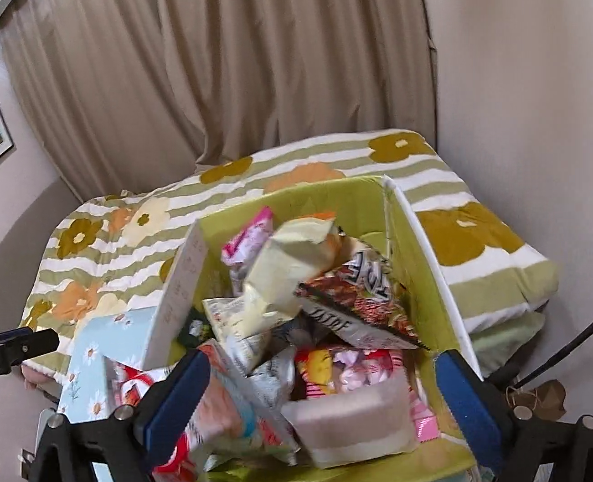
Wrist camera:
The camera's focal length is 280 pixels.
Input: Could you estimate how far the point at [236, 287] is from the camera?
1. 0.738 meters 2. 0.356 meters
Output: 2.
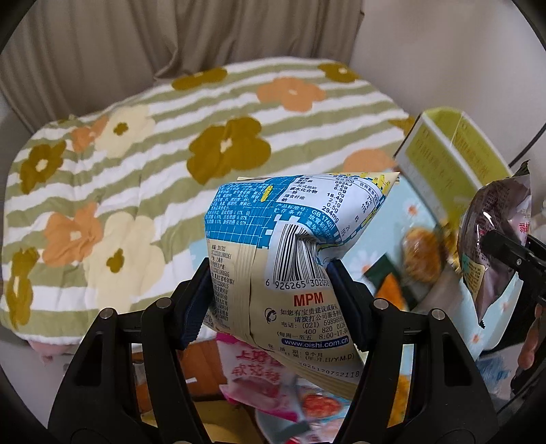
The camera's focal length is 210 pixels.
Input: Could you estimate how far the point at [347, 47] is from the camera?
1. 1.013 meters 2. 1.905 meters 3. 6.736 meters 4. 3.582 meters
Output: 1.
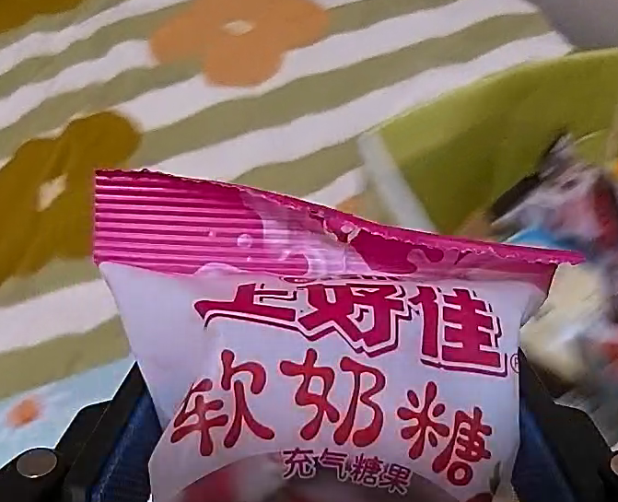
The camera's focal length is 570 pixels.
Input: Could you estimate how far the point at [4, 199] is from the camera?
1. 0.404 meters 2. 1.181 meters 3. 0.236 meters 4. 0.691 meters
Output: 4.
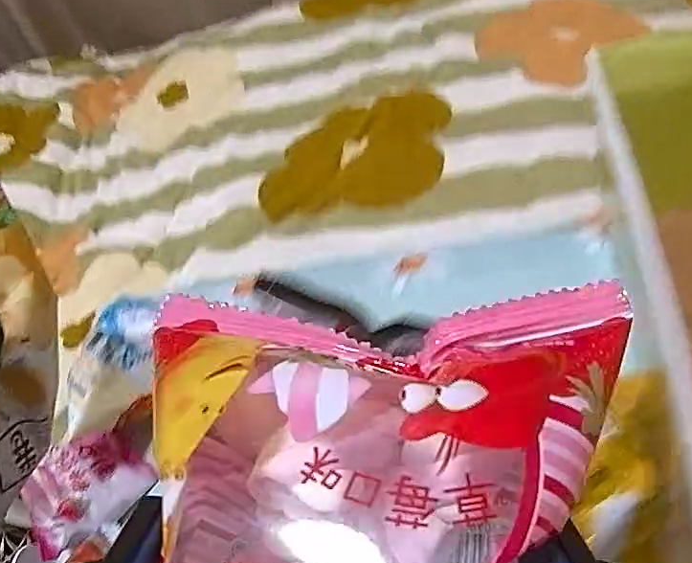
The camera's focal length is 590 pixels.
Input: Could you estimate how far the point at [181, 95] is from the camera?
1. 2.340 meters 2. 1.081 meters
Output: 2.
